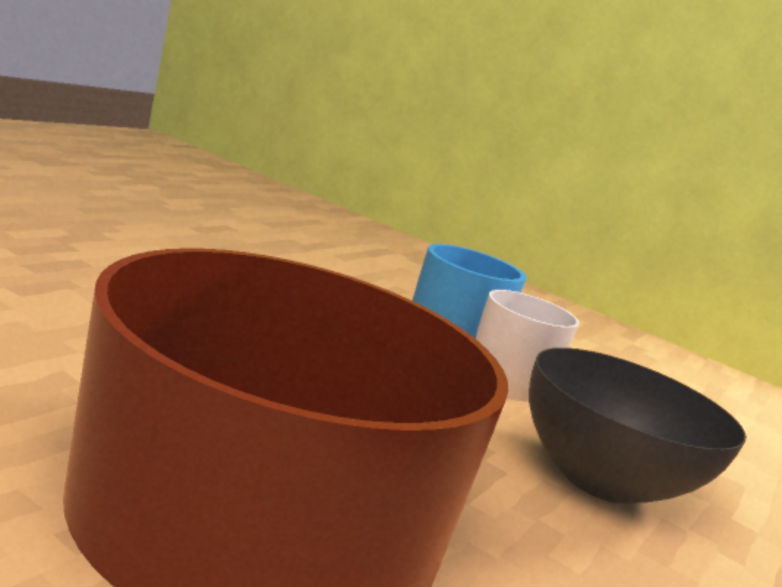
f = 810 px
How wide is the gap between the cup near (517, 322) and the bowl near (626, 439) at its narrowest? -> 3.2 cm
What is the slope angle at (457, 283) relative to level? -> 90 degrees
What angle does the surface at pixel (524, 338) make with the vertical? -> 2 degrees
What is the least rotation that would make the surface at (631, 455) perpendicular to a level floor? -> 12 degrees
